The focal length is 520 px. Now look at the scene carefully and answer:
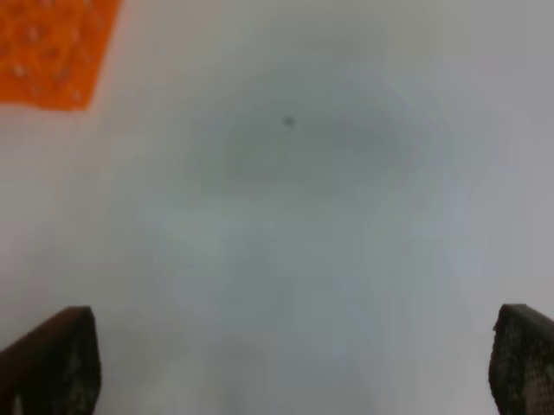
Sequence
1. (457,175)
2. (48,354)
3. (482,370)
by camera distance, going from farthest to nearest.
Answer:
(457,175), (482,370), (48,354)

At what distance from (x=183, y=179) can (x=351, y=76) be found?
15.6cm

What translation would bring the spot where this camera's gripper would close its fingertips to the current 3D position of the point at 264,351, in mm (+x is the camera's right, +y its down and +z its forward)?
(-12, 59, 215)

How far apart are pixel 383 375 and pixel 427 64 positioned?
242mm

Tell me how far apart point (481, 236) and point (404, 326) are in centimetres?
8.4

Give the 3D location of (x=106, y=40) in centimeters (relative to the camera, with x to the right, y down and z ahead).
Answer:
(-13.8, -13.9, 42.9)

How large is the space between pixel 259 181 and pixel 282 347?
121 millimetres

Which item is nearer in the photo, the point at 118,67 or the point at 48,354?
the point at 48,354

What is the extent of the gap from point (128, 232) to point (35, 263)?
0.066 m

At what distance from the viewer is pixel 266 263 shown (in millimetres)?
359

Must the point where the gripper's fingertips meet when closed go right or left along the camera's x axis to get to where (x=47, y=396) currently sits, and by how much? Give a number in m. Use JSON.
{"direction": "left", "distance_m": 0.046}

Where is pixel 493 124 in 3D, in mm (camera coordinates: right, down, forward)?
(163, -65, 392)

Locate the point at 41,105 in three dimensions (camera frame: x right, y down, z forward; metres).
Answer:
(-0.184, -0.083, 0.417)

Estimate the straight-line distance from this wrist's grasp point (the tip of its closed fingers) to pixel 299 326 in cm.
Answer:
22.5

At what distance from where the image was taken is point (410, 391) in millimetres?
321

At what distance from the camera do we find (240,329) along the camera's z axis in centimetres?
34.1

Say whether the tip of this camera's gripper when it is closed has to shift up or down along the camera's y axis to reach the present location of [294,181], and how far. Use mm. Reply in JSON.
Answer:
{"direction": "up", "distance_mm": 53}

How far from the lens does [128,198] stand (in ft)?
1.262

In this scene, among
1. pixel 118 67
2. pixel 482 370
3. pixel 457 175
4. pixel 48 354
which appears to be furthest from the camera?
pixel 118 67

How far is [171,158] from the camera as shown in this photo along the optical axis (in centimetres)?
39.6

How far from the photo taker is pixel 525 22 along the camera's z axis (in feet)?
1.400

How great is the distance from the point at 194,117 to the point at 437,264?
21.2 centimetres

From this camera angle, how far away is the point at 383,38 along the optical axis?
1.406 feet

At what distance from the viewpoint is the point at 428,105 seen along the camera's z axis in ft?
1.319

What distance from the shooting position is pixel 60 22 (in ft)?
1.242

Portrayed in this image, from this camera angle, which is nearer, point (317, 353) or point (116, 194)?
point (317, 353)

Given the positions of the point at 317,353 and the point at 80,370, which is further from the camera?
the point at 317,353
